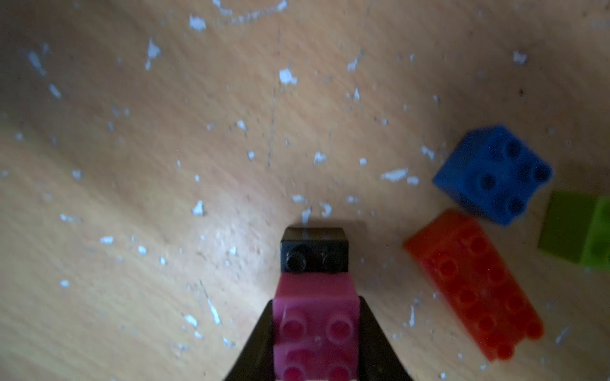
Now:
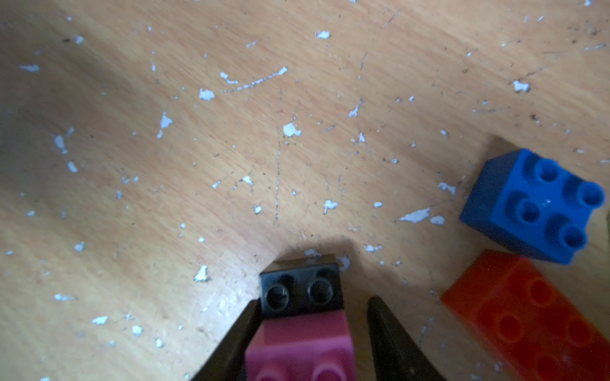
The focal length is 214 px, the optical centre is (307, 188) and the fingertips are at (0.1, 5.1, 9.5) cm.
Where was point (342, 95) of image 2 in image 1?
[343, 43]
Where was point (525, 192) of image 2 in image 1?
[489, 165]
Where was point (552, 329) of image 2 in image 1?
[479, 271]
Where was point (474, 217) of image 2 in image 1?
[444, 181]
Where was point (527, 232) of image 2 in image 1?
[482, 198]
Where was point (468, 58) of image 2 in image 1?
[477, 18]
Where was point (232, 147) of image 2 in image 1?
[226, 88]
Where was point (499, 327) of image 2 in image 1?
[440, 268]
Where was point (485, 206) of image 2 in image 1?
[455, 173]
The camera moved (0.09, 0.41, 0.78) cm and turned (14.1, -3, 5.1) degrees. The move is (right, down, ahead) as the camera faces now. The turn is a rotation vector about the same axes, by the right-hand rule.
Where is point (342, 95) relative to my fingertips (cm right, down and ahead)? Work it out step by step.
Same point in image 1: (343, 43)
Lens distortion: small, but non-square pixels can throw off triangulation
Depth by eye ≈ 11.0 cm
Right of the camera ≈ 1.8 cm
Down from the camera ≈ -4.5 cm
Offset = (right, down, depth) − fingertips = (1.8, -4.5, 11.0) − (0.1, 5.1, 9.5) = (1.7, -9.6, 1.5) cm
If I closed now, would that point be between the fingertips? no
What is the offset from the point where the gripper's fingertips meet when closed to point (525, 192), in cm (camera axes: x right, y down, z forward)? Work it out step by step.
Same point in image 1: (489, 165)
Lens distortion: small
Without the rotation = (489, 165) rotated by (-14.1, 3, -5.1) degrees = (508, 201)
Parallax in x = 508 − 525 = -17 px
Pixels from centre = 508 − 307 = 201 px
Depth = (focal length × move right − pixels from centre × move ahead) ÷ parallax = (214 × 0.09 − 201 × 0.78) ÷ (-17) = (19.26 − 156.78) ÷ (-17) = -137.52 ÷ (-17) = 8.1 cm
Right of the camera = (x − centre x) × depth ÷ focal length = (525 − 307) × 8.1 ÷ 214 = 8.3 cm
Down from the camera = (y − centre y) × depth ÷ focal length = (192 − 188) × 8.1 ÷ 214 = 0.2 cm
Offset = (right, down, depth) − fingertips = (8.3, 0.2, 8.1) − (0.1, 5.1, 9.5) = (8.2, -4.9, -1.4) cm
If I closed now, would that point be between the fingertips? no
